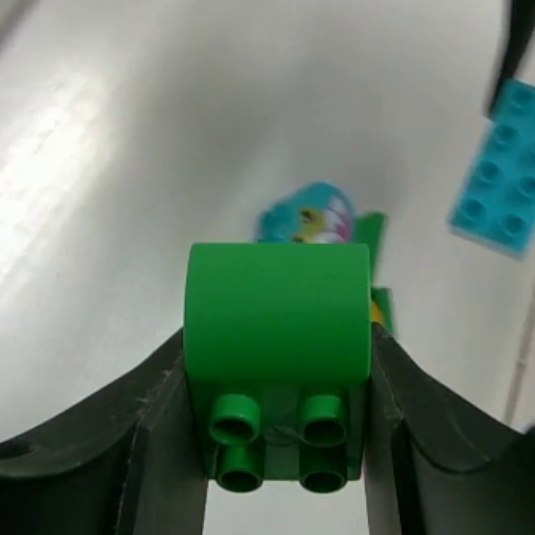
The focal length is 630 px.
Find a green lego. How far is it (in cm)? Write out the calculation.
Location: (279, 336)
Opposite edges: (185, 368), (368, 368)
Span in the image = 368 − 185 = 183 px
Actual span ≈ 3.2 cm
Distance = focal length × actual span / span in the image = 630 × 3.2 / 183 = 11.0 cm
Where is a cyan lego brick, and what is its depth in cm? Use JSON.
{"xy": [526, 148], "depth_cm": 24.3}
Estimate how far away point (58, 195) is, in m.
0.280
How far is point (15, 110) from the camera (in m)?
0.277
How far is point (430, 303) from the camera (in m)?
0.399
